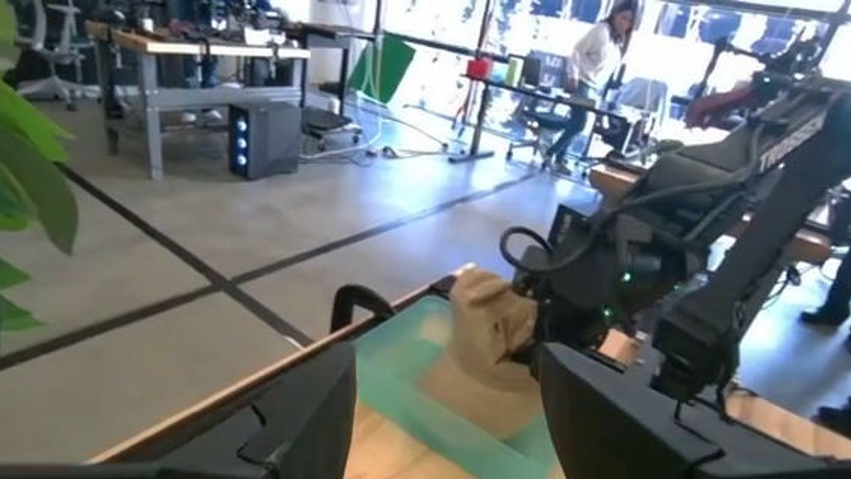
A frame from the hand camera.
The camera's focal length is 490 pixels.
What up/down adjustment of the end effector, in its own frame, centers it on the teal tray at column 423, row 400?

Down 24.3 centimeters

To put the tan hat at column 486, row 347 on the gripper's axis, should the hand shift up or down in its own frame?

Down

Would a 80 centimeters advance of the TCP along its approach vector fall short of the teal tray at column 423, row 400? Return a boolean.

False

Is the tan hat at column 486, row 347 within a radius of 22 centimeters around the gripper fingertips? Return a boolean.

False

